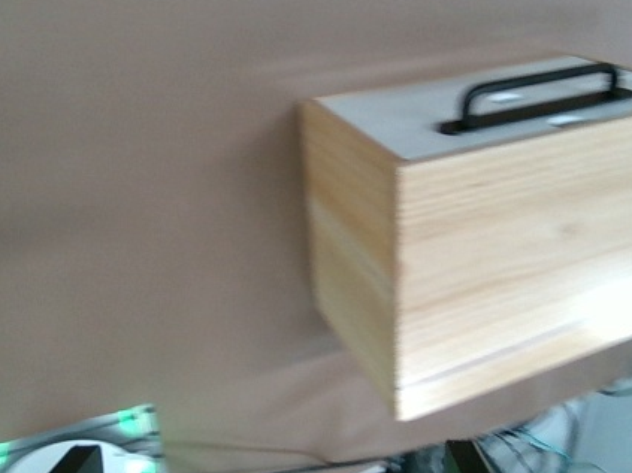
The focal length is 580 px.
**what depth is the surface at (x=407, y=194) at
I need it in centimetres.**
42.5

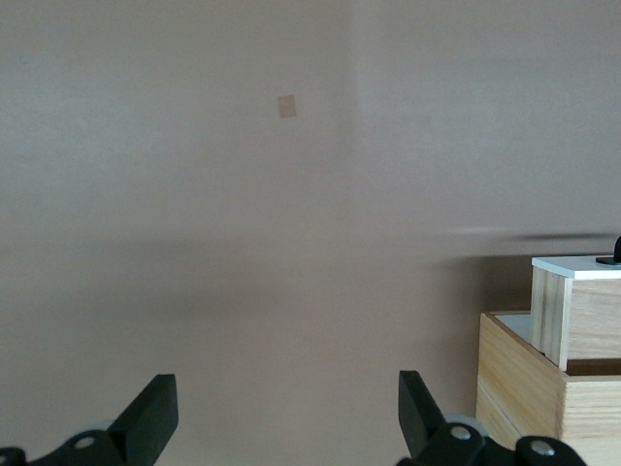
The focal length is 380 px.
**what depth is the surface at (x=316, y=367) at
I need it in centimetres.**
60.1

